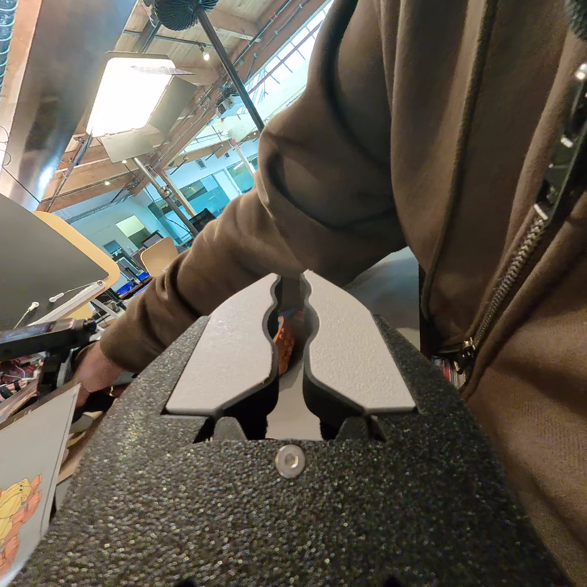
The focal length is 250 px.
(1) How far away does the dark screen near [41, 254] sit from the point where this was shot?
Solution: Approximately 55.1 centimeters
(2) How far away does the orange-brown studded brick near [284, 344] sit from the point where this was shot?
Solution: Approximately 23.2 centimeters
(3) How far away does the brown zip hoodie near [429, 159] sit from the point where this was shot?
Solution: Approximately 13.2 centimeters
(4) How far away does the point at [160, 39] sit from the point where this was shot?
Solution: Approximately 371.4 centimeters
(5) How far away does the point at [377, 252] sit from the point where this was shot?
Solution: Approximately 23.4 centimeters
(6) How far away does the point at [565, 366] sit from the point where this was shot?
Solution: Approximately 8.9 centimeters
